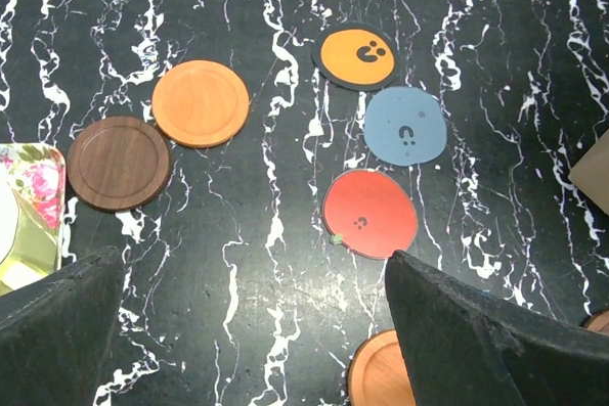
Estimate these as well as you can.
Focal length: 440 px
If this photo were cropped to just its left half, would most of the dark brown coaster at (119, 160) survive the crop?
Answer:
yes
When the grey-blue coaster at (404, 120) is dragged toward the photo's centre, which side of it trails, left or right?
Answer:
right
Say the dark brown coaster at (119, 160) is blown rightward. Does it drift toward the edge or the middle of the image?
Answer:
the middle
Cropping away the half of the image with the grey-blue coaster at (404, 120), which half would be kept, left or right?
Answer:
left
